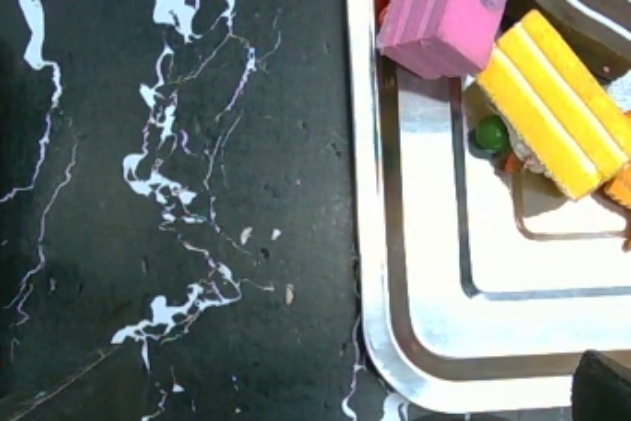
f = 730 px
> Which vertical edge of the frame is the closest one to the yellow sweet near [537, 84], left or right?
Right
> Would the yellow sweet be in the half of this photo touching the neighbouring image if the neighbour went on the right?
Yes
